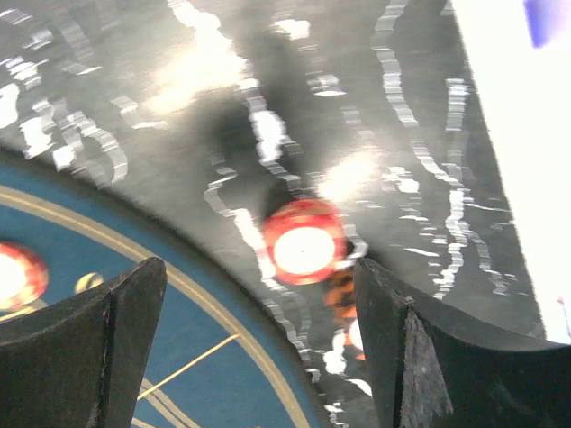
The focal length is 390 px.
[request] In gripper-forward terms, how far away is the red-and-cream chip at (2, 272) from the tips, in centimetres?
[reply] 3.7
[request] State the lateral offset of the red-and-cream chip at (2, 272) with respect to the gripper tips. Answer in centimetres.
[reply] left by 14.7
